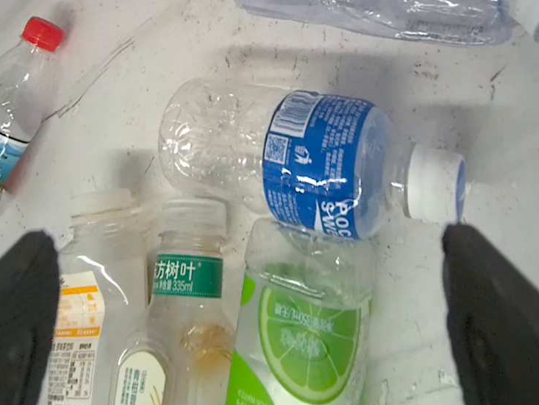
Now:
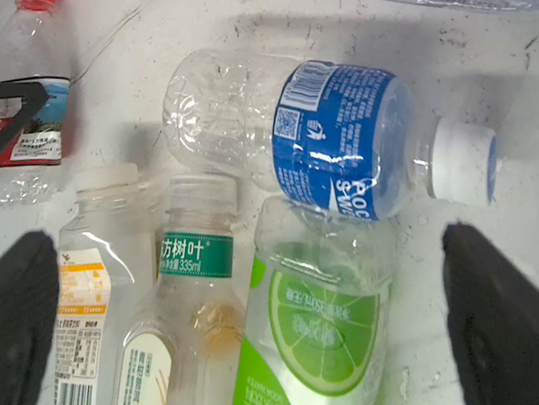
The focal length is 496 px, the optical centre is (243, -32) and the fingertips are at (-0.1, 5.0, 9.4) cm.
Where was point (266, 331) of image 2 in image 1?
[255, 345]
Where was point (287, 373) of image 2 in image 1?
[276, 384]
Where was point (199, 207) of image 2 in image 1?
[191, 229]
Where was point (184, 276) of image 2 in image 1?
[177, 296]
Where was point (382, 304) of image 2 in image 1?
[363, 318]
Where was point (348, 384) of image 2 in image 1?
[332, 393]
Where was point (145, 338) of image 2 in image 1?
[139, 356]
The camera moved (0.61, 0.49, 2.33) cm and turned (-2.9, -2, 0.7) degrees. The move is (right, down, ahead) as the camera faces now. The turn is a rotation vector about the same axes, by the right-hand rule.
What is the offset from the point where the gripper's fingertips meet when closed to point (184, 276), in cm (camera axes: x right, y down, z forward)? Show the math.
In image 1: (177, 296)
Lens distortion: small
Without the rotation = (177, 296) rotated by (2.9, 2, -0.7) degrees = (200, 261)
Shift in x = 200 - 184 = 16 px
Pixels from centre = 200 - 243 = -43 px
Depth = (focal length * move right - pixels from centre * move ahead) / shift = (496 * 0.61 - (-43) * 2.33) / 16 = (302.56 - (-100.19)) / 16 = 402.75 / 16 = 25.2 cm
Right of the camera ~ -3.0 cm
Down from the camera ~ 14.6 cm
Offset = (right, down, depth) - fingertips = (-3.0, 14.6, 25.2) - (-0.1, 5.0, 9.4) = (-2.9, 9.6, 15.8) cm
Between the fingers? no
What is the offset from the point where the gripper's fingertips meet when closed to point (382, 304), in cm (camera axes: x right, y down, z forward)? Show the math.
In image 1: (363, 318)
Lens distortion: small, but non-square pixels can throw off triangulation
Depth ~ 21.5 cm
Right of the camera ~ 6.1 cm
Down from the camera ~ 13.6 cm
Offset = (right, down, depth) - fingertips = (6.1, 13.6, 21.5) - (-0.1, 5.0, 9.4) = (6.2, 8.6, 12.1) cm
Between the fingers? no
